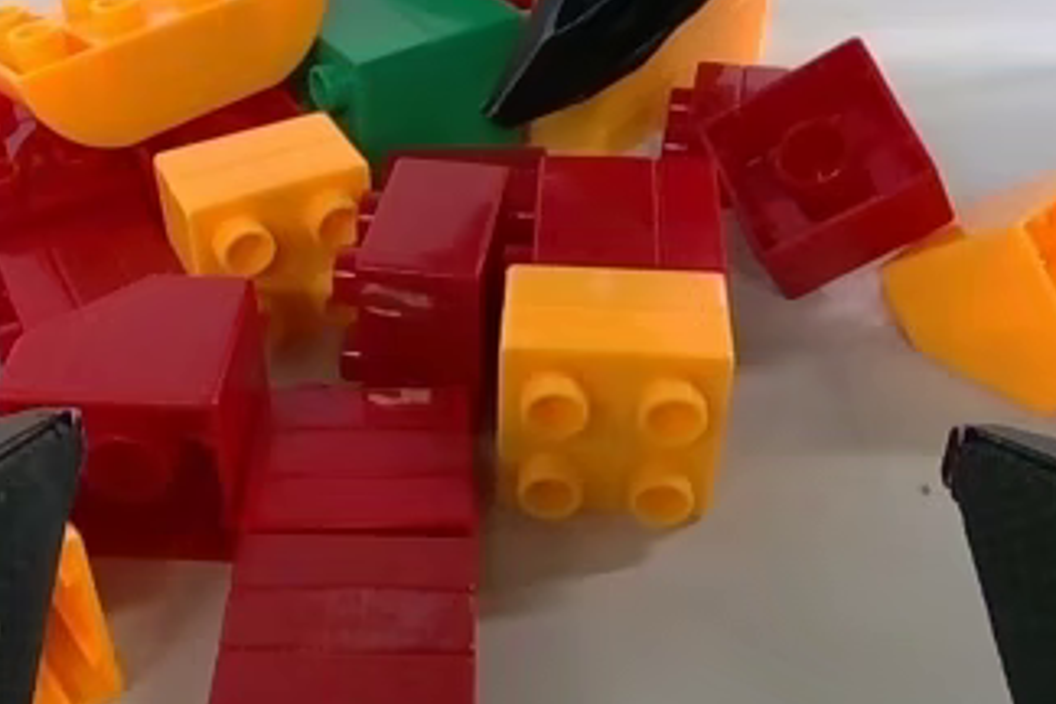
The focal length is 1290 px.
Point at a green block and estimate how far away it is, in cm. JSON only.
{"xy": [415, 44], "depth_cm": 22.0}
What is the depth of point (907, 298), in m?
0.202
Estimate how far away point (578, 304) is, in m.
0.168
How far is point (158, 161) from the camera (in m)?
0.201
